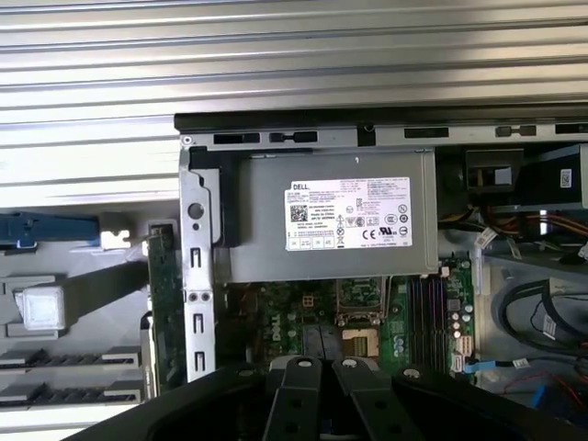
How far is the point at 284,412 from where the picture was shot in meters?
0.084

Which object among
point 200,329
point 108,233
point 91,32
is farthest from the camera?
point 91,32

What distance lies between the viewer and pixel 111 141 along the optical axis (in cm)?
37.8

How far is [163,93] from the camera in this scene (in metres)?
0.377

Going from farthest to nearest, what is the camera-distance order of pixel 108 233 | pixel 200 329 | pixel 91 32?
1. pixel 91 32
2. pixel 108 233
3. pixel 200 329

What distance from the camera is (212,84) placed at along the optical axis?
37.7cm

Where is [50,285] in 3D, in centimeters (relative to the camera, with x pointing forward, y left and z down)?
(23.9, 16.2, 4.0)

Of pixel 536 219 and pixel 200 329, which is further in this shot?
pixel 536 219

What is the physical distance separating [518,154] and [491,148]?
2.0 cm

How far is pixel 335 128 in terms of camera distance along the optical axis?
213 mm

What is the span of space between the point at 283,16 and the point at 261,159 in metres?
0.236

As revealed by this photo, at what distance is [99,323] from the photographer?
37.1 centimetres

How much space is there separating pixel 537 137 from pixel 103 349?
419 millimetres

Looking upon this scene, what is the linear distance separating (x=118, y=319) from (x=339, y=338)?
0.742 ft

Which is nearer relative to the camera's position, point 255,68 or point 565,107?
point 565,107

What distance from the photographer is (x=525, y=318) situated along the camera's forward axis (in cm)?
38.1

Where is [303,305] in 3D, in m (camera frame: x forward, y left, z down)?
(0.356, -0.009, 0.079)

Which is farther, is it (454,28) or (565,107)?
(454,28)

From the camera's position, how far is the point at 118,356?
0.353 metres

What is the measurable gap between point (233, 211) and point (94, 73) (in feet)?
0.924

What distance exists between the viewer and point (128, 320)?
0.371 meters

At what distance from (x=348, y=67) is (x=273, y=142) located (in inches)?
8.41

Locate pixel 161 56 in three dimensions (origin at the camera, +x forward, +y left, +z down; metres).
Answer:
(0.377, 0.140, -0.176)
